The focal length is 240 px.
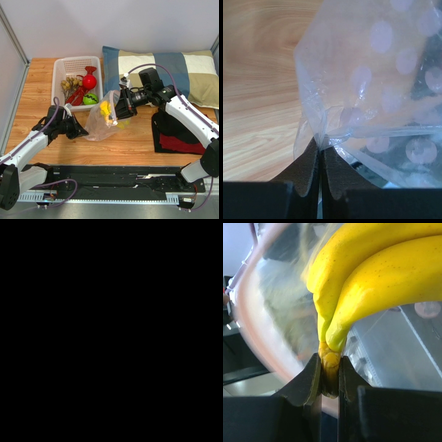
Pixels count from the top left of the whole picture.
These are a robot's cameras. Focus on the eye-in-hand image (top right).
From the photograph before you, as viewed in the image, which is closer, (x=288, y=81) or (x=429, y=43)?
(x=288, y=81)

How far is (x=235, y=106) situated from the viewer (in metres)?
0.182

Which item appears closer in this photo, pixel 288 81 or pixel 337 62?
pixel 288 81

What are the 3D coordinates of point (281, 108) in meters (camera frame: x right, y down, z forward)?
(-0.048, -0.001, 0.219)

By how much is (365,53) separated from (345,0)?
6.1 cm

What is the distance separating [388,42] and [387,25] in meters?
0.018

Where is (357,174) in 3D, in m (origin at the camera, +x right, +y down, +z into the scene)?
(0.009, 0.024, 0.088)

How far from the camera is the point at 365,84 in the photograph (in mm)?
269

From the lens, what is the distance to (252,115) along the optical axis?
0.648 feet

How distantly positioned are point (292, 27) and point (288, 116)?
83 mm

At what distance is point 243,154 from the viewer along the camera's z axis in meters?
0.206

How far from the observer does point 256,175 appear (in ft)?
0.754

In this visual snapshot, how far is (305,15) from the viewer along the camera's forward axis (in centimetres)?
19.8

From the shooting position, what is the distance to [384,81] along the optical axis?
279mm

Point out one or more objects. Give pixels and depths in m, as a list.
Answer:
- bag (370, 80): 0.271 m

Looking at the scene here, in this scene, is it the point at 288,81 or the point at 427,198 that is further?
the point at 288,81

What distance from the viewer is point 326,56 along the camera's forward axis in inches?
9.28

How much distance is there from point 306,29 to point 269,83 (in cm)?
5.8
